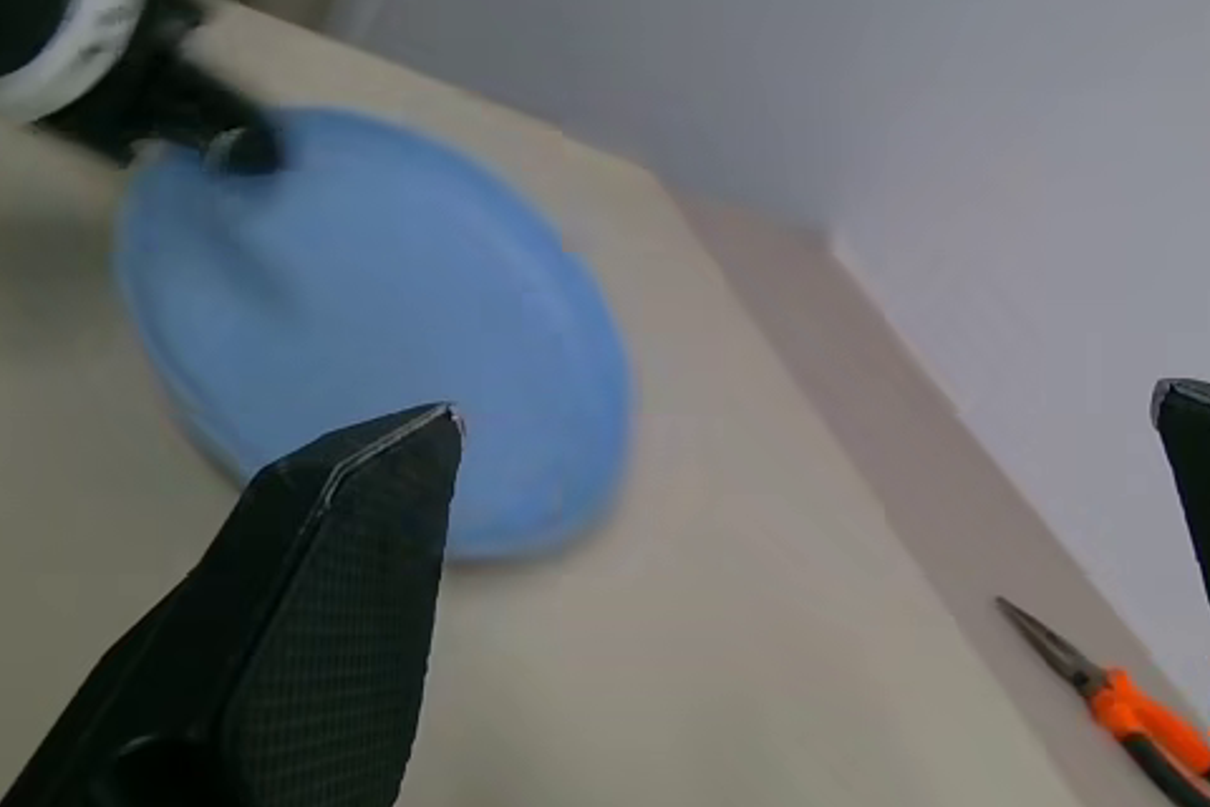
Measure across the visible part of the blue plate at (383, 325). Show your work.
True span ≈ 20.2 cm
Opposite edges: (119, 227), (629, 418)
Span in pixels = √((629 − 119)² + (418 − 227)²) = 545 px
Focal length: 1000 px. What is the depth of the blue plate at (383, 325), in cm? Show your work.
Depth = focal length × true span ÷ span in pixels = 1000 × 20.2 ÷ 545 = 37.1 cm
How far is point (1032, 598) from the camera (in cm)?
55.8
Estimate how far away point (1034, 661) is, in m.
0.512
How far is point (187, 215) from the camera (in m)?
0.337
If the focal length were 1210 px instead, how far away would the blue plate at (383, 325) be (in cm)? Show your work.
Depth = focal length × true span ÷ span in pixels = 1210 × 20.2 ÷ 545 = 44.8 cm
